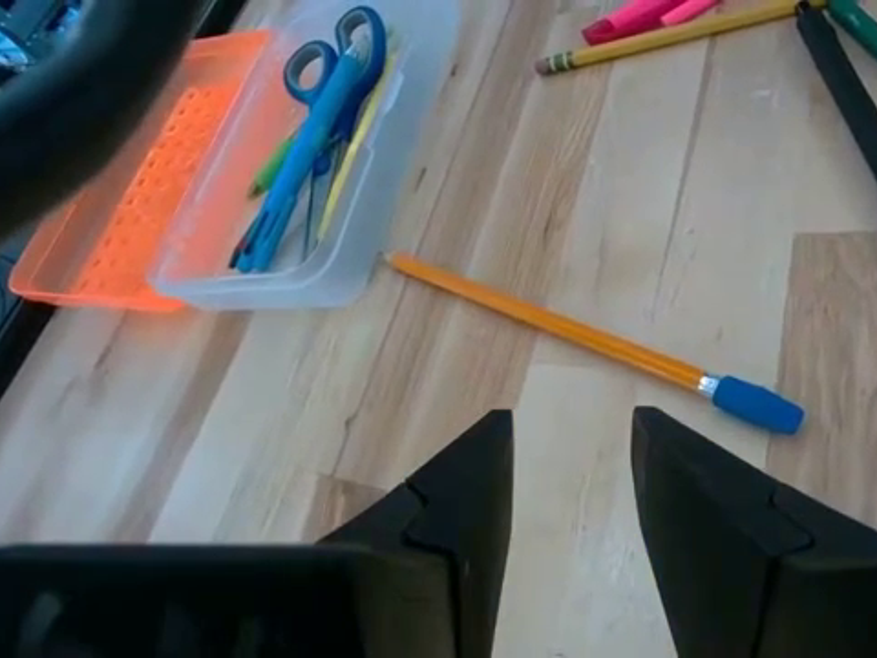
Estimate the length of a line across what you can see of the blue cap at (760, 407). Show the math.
Real size ≈ 2.5 cm
Edges: (715, 391), (801, 421)
Size in pixels = √((801 − 715)² + (421 − 391)²) = 91 px
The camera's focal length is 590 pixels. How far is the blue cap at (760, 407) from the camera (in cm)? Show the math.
Distance = focal length × real size / size in pixels = 590 × 2.5 / 91 = 16.2 cm
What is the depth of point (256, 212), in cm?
35.2
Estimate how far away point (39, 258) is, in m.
0.383
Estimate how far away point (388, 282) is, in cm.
28.3
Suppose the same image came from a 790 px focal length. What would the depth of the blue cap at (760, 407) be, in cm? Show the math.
Distance = focal length × real size / size in pixels = 790 × 2.5 / 91 = 21.7 cm
